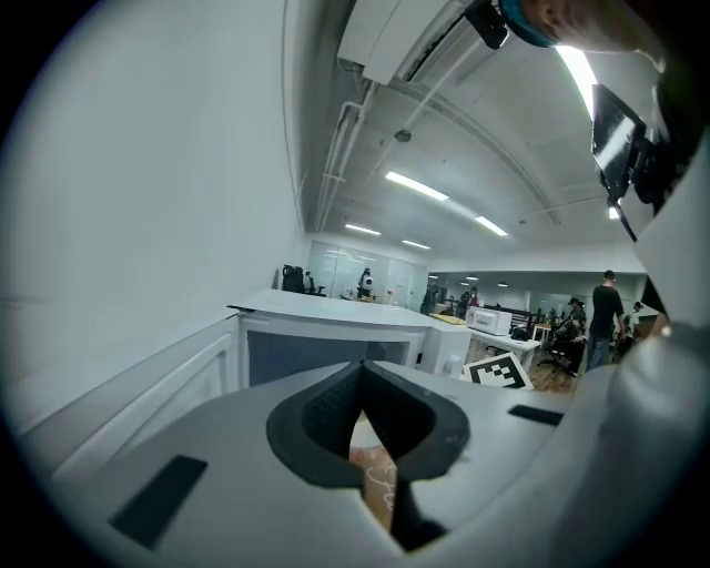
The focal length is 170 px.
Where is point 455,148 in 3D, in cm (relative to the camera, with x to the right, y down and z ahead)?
(165.3, -227.6, 213.7)

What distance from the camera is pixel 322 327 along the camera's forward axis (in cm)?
24.4

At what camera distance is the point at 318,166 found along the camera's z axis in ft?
10.28

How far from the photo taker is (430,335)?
307 millimetres

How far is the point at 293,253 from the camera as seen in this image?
133.01 inches

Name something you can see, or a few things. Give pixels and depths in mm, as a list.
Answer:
- microwave [489,322]: 1413 mm

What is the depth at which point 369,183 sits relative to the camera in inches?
151.49

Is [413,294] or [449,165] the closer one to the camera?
[449,165]

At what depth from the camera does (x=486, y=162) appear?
7.113 feet

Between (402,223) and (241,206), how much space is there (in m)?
5.55

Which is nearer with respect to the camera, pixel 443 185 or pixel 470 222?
pixel 443 185

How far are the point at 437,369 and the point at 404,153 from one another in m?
3.56

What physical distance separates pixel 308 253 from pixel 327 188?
2789mm

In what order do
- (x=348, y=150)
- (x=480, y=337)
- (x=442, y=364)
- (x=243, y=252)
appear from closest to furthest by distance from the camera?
1. (x=442, y=364)
2. (x=243, y=252)
3. (x=480, y=337)
4. (x=348, y=150)

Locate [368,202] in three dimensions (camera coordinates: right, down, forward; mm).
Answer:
(353, -2493, 4909)

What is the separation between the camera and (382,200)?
460.4 centimetres

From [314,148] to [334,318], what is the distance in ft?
11.26

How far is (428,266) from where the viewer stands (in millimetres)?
5603
